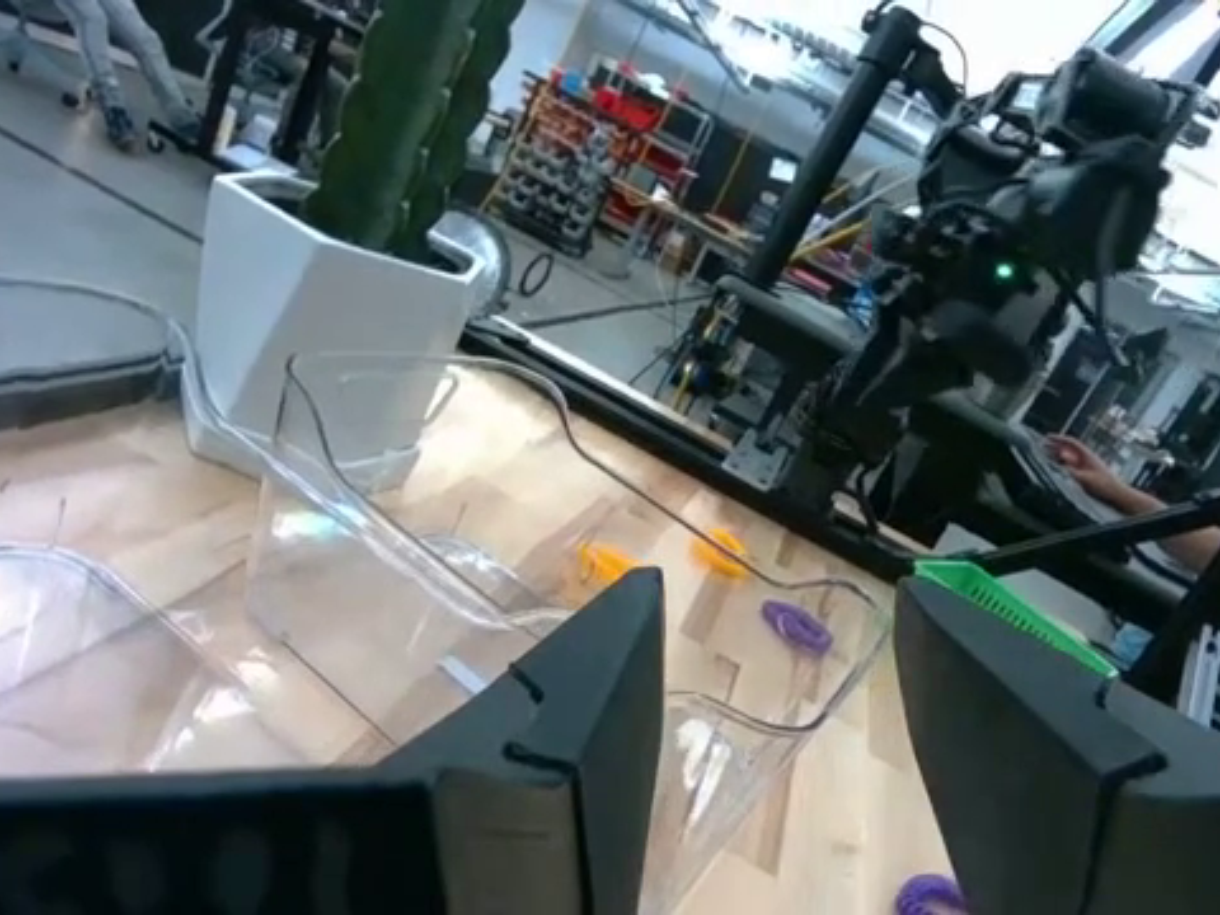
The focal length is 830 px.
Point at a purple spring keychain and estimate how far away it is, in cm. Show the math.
Location: (796, 626)
Edges: (763, 604), (826, 646)
Apparent size = √((826 - 763)² + (646 - 604)²) = 76 px
Actual size ≈ 4.6 cm
Depth = focal length × actual size / apparent size = 830 × 4.6 / 76 = 50.2 cm
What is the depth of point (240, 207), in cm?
40.1
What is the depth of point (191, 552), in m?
0.304
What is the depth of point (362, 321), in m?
0.422
